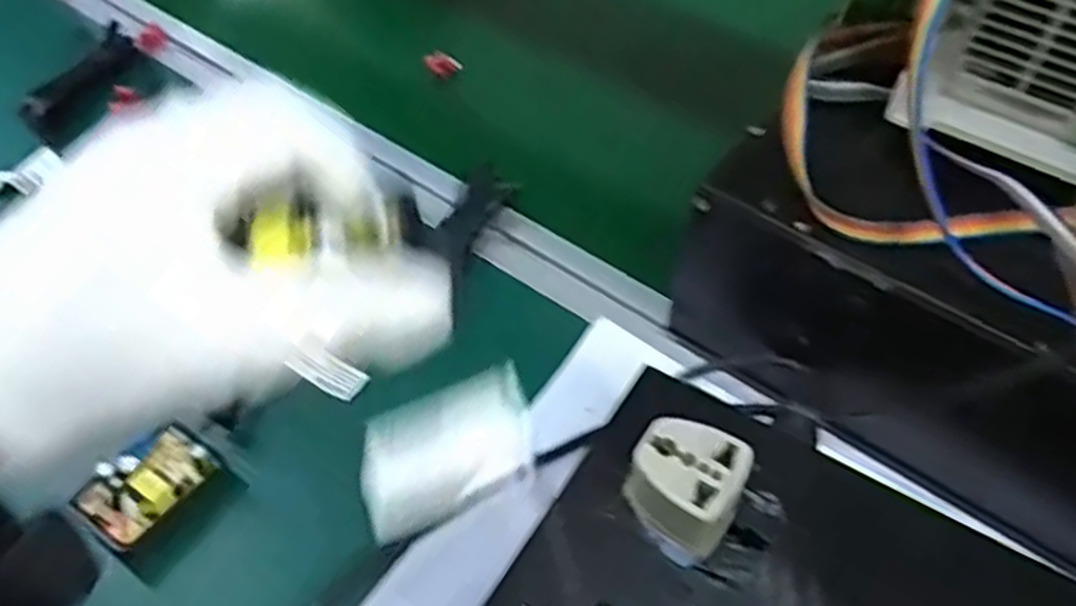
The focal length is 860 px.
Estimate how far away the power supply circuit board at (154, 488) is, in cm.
38.2
